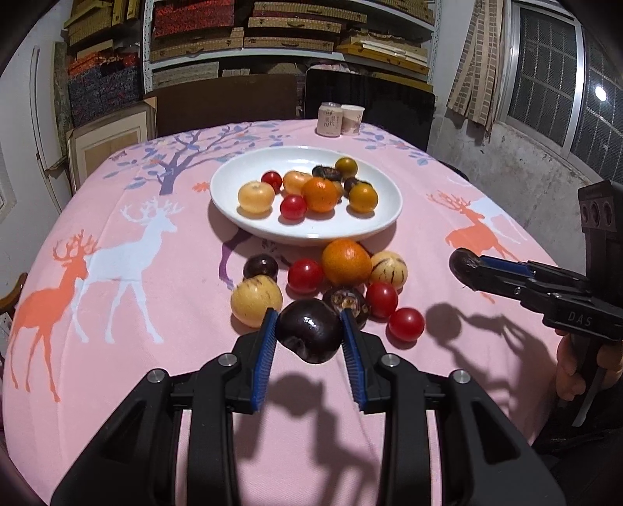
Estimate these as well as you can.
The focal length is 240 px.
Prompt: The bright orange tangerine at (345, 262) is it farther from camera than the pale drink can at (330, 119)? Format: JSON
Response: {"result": false}

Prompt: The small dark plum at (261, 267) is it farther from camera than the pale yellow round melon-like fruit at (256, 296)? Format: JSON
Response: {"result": true}

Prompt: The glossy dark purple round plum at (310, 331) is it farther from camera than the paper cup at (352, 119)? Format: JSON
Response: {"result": false}

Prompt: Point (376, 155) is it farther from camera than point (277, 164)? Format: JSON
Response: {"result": true}

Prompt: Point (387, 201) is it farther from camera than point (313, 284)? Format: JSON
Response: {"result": true}

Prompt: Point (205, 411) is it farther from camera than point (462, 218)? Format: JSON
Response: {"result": false}

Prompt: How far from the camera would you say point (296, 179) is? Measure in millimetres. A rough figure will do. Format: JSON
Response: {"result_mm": 301}

